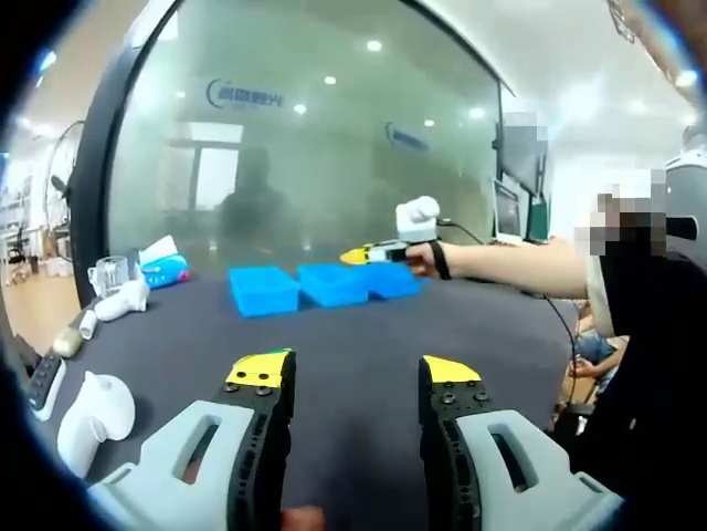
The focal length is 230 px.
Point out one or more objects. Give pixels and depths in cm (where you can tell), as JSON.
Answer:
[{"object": "clear cup", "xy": [111, 271]}, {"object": "dark table", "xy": [365, 343], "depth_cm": 33.8}, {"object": "remote", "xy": [44, 382]}, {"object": "tissue pack", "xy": [164, 266], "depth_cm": 40.4}]

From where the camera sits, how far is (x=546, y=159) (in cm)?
104.7

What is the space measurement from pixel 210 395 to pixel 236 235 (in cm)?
50.4

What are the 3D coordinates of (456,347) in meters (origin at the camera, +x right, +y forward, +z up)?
(0.151, 0.330, -0.142)

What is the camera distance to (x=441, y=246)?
0.382 m

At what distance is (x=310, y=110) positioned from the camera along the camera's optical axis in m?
0.624

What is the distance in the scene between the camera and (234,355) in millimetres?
255

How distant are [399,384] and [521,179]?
3.173 feet

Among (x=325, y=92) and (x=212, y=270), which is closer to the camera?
(x=212, y=270)

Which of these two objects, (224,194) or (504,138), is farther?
(504,138)

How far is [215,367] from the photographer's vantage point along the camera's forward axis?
0.221 metres

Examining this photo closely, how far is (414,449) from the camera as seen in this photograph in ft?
0.485

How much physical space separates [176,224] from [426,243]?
2.042 ft

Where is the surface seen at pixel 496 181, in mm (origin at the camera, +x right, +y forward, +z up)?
(553, 808, 310)

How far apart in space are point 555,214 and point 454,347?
2708 millimetres

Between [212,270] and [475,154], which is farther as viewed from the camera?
[475,154]

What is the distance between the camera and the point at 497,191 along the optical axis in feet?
2.663

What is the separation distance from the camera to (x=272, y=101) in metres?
0.550
